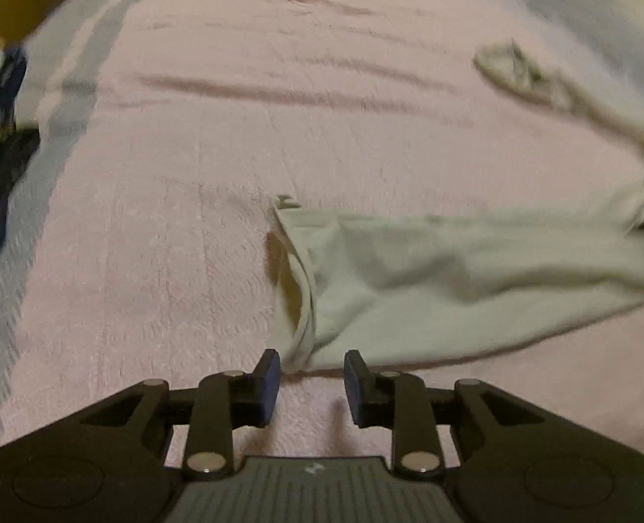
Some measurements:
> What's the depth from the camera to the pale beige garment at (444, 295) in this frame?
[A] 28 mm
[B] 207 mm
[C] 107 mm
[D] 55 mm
B
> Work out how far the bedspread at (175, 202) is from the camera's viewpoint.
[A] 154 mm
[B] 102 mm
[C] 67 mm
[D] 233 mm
D
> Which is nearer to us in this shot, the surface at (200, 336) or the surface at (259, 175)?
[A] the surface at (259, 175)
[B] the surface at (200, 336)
B
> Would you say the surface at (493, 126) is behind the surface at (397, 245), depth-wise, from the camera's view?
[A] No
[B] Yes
B
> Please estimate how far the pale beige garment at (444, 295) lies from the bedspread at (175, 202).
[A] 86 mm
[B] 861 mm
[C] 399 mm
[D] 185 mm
D
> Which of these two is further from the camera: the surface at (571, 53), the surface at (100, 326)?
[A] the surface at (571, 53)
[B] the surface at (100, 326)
A
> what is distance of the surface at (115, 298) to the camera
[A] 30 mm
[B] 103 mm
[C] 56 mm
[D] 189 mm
D
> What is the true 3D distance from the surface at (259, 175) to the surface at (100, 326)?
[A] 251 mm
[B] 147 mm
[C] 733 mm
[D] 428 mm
B
